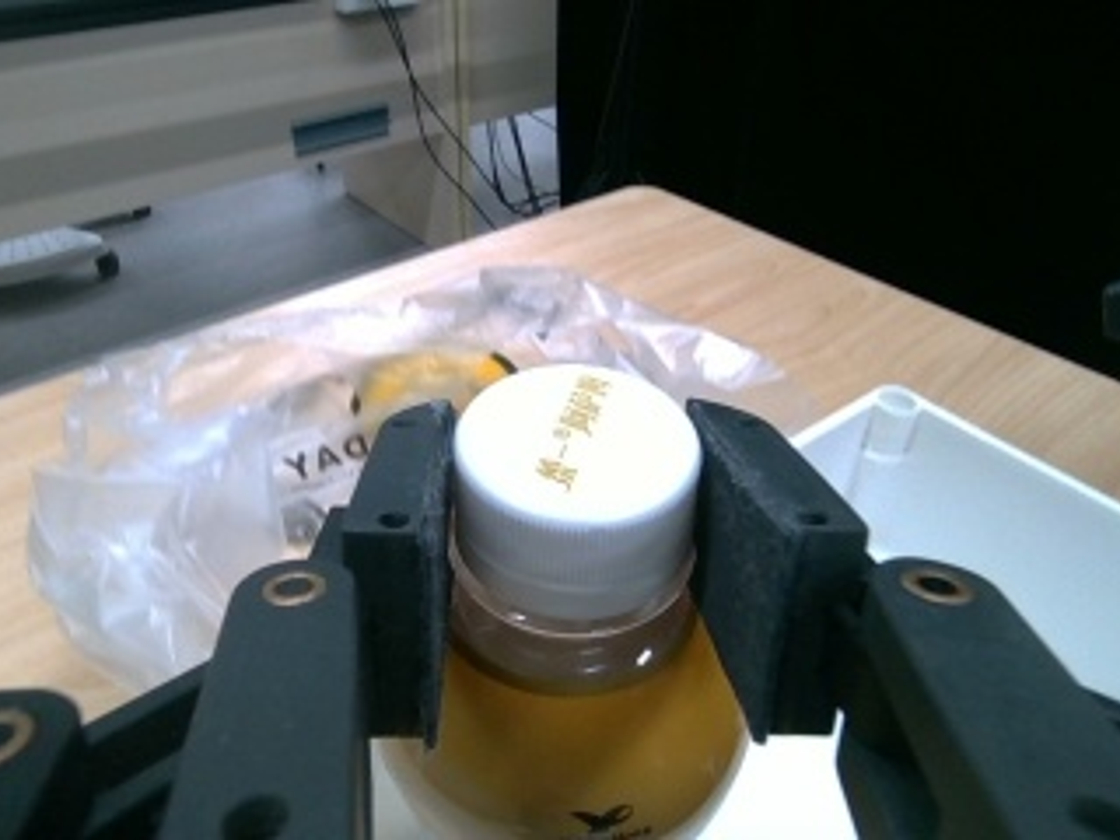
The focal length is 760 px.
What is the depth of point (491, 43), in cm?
163.7
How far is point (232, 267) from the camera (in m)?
1.864
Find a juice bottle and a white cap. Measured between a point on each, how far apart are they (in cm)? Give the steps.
Juice bottle: at (589, 747), depth ≈ 9.0 cm
White cap: at (575, 439), depth ≈ 9.3 cm
Difference in the image plane ≈ 3.6 cm
Depth difference = 9.3 − 9.0 = 0.3 cm
Straight-line distance = √(difference in the image plane² + depth difference²) = √(3.6² + 0.3²) = 3.6 cm
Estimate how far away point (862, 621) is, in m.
0.069
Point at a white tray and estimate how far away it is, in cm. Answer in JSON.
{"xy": [1114, 586], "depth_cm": 27.8}
